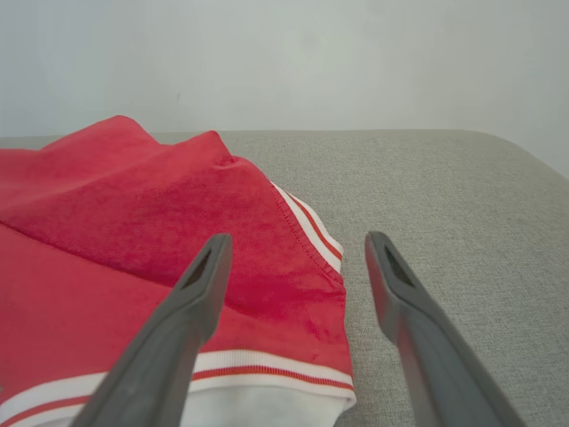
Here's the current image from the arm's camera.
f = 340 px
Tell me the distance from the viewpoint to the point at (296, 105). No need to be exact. 0.62m
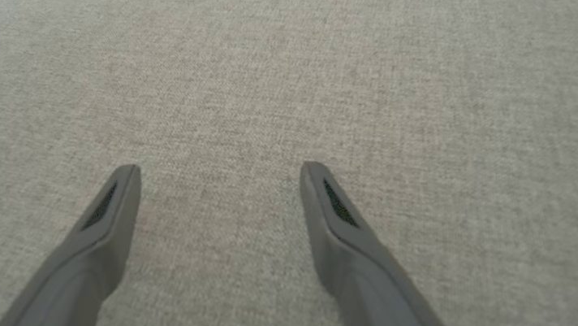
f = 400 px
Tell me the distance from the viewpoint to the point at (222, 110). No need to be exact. 0.14m
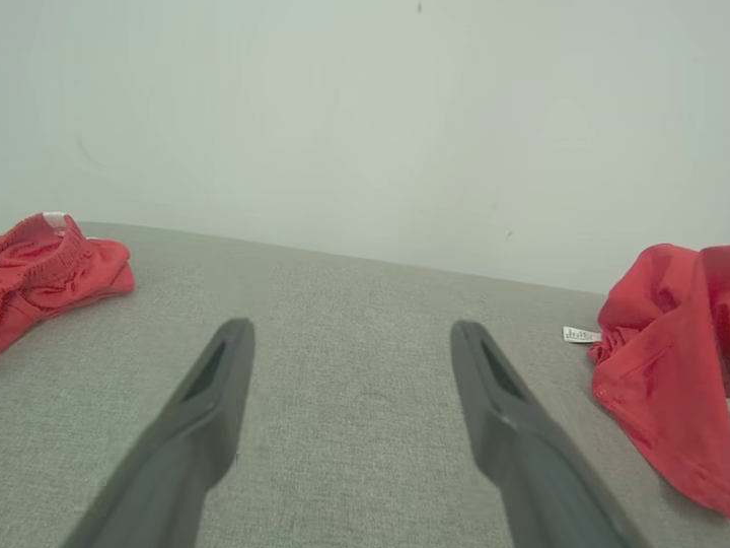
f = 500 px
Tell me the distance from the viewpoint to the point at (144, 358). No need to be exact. 0.30m
